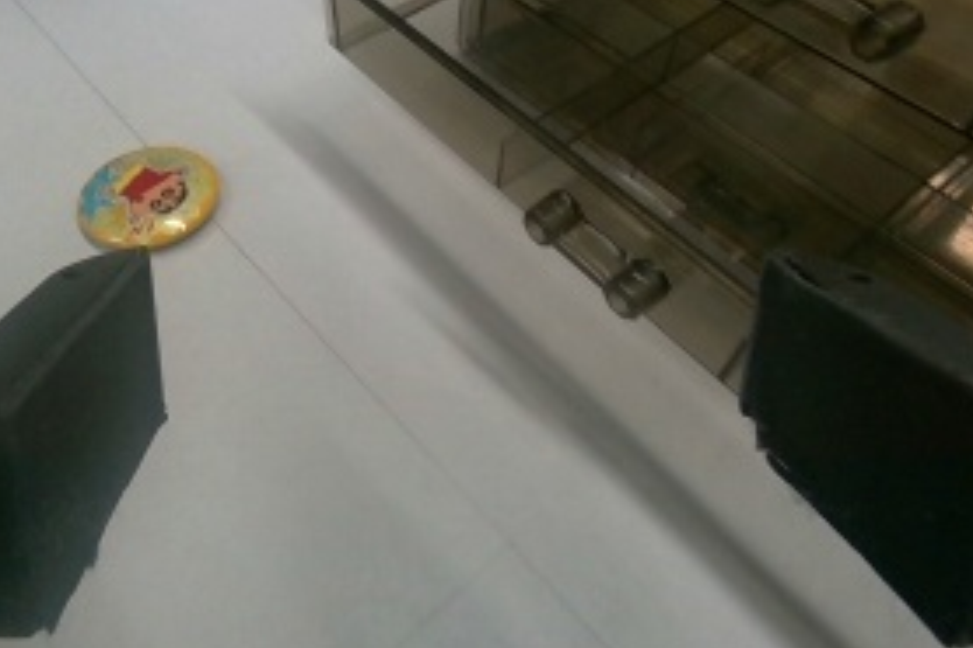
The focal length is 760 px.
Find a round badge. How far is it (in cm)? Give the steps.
Position in the image: (152, 194)
Edges: (82, 197), (215, 197)
Size in the image = 215 - 82 = 133 px
Physical size ≈ 4.1 cm
Distance from the camera = focal length × physical size / size in the image = 760 × 4.1 / 133 = 23.4 cm
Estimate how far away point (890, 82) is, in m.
0.162
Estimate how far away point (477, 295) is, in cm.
22.0
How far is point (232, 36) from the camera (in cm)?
29.5
